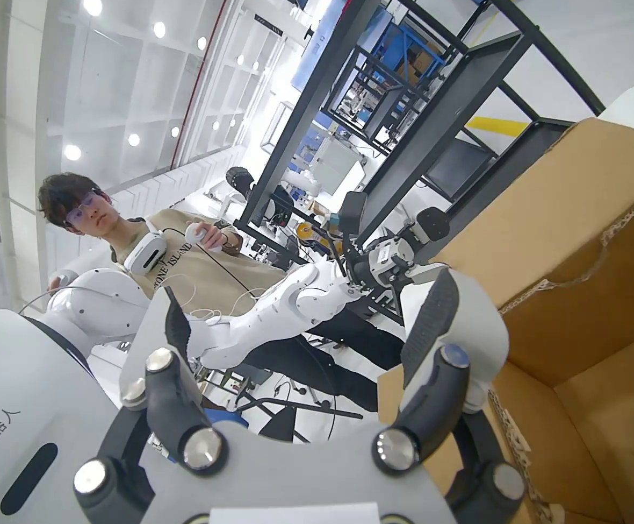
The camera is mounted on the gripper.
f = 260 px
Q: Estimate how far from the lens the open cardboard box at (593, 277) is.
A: 0.217 m
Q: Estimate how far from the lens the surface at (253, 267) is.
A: 0.948 m
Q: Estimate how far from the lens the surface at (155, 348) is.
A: 0.085 m
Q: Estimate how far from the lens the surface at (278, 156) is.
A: 0.647 m
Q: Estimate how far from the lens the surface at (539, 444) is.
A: 0.198 m
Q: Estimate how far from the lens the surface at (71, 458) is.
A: 0.254 m
